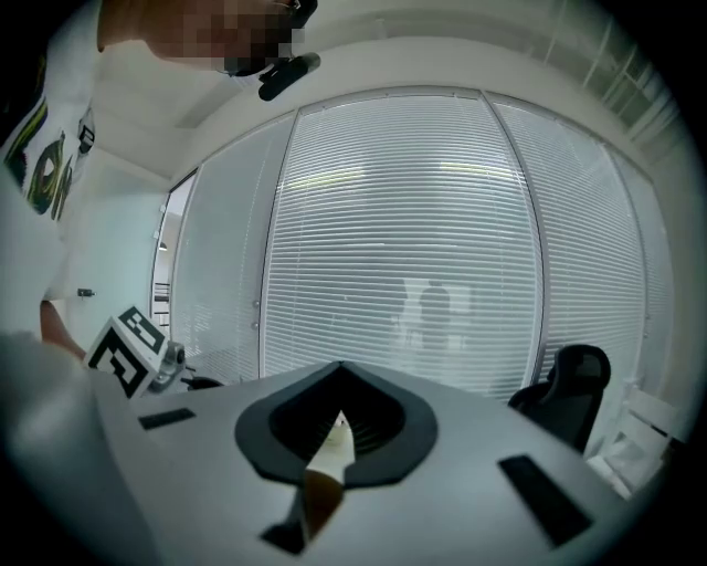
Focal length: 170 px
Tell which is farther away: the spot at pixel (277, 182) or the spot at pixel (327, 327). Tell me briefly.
The spot at pixel (277, 182).

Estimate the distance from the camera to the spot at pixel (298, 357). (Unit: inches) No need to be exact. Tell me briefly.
Roughly 24 inches from the viewpoint.

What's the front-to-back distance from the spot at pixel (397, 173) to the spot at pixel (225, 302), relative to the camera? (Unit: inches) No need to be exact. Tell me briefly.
7 inches more distance.

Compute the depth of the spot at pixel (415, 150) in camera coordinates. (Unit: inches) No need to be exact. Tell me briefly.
It's roughly 22 inches from the lens.

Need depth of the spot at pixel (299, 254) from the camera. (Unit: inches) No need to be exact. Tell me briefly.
About 26 inches.

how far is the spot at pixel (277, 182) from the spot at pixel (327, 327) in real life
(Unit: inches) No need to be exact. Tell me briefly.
About 29 inches.

